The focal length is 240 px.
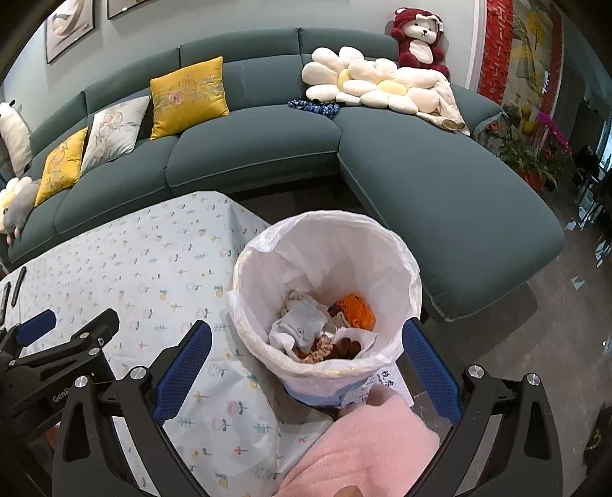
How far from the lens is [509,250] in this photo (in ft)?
1.453

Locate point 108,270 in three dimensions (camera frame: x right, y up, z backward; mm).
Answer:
(-397, -26, -349)

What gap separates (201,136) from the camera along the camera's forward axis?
832mm

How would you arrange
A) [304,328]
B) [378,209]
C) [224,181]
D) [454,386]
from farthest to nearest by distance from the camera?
[224,181] > [378,209] > [304,328] > [454,386]

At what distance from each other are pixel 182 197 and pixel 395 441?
577 mm

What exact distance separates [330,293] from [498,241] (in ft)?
1.483

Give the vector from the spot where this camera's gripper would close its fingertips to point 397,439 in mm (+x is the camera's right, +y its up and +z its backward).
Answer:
(80, -127, -26)

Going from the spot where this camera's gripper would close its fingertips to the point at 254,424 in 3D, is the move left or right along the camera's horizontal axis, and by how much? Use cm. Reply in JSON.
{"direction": "left", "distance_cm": 5.9}

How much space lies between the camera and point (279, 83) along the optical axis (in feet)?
3.476

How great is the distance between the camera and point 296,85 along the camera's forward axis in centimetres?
108.4

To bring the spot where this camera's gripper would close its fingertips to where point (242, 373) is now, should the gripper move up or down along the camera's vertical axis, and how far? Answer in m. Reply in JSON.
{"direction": "down", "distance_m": 0.100}

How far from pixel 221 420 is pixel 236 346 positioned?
3.77 inches

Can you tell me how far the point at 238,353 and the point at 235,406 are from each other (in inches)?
2.64

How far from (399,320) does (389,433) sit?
0.572 ft

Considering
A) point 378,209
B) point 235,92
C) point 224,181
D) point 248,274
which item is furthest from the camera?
point 235,92

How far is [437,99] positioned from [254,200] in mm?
1101

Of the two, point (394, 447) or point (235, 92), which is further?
point (235, 92)

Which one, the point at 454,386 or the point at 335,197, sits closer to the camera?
the point at 454,386

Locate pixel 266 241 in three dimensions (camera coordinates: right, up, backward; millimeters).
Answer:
(-59, 24, -343)

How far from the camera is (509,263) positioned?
1.413 feet

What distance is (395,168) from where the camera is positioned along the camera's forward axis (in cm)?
62.6

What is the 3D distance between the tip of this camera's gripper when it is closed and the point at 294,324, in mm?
306

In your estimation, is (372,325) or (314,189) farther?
(314,189)

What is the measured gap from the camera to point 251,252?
0.334 meters

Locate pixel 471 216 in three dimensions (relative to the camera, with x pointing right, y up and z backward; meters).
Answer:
(0.422, 0.105, -0.502)

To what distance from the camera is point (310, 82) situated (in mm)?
1073

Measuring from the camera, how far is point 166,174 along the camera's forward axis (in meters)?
0.754
